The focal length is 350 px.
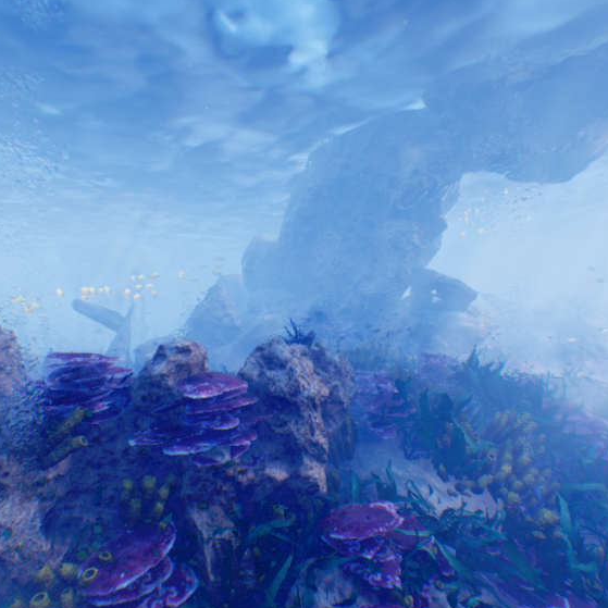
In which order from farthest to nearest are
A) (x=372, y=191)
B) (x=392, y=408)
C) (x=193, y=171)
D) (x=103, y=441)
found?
(x=193, y=171)
(x=372, y=191)
(x=392, y=408)
(x=103, y=441)

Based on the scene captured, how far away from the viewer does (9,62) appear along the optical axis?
11378mm

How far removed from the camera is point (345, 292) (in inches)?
742

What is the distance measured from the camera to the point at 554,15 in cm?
1111

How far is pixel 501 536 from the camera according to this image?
464cm

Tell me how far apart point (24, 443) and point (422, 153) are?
1685 centimetres

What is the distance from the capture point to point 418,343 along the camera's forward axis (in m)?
16.7

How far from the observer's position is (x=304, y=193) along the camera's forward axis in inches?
778

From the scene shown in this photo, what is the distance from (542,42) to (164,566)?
17804 millimetres

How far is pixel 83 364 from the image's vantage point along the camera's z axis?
4408 millimetres

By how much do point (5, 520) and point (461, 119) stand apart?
18324 millimetres

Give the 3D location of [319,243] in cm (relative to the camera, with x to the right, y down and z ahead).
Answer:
(85, -357, 2017)

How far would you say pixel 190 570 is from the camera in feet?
13.3

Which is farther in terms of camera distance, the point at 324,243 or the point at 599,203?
the point at 599,203

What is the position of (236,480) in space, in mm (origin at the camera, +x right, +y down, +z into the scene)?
(-932, 2402, 4821)

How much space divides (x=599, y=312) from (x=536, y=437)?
2805 centimetres

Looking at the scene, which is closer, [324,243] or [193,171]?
[324,243]

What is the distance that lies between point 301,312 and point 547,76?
13484 millimetres

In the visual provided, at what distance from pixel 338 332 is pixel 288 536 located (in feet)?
42.4

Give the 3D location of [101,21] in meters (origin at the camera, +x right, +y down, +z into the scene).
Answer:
(-6.13, -8.56, 9.98)

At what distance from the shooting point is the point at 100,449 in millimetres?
4594

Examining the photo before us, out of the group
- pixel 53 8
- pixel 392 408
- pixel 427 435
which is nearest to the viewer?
pixel 427 435

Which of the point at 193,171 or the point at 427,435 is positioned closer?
the point at 427,435
